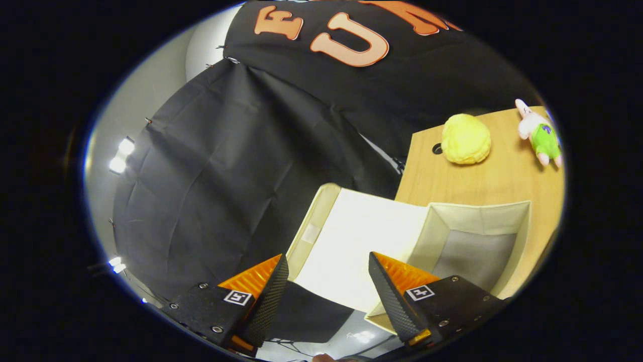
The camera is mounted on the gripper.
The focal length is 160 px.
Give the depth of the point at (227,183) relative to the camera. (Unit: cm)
68.7 cm

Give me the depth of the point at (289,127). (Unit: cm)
80.0 cm

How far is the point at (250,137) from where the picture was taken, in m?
0.717 m

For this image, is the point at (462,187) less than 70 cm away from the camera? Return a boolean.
True

